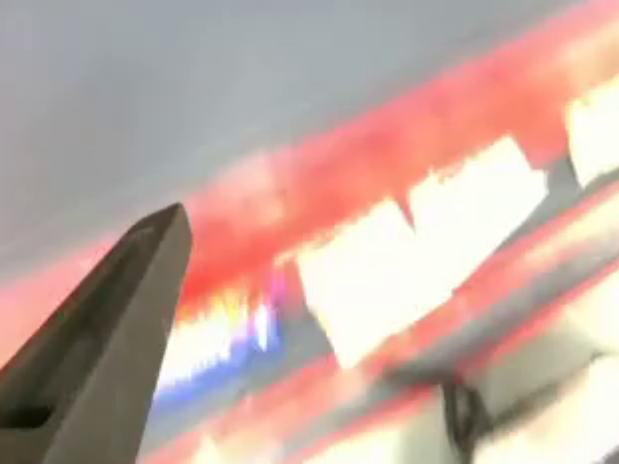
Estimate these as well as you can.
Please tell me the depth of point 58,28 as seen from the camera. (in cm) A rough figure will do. 25 cm
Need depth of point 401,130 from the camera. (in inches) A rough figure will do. 9 in
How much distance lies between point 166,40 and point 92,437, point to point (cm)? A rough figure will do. 18 cm
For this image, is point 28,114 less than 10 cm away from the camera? no
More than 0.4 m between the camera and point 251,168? no
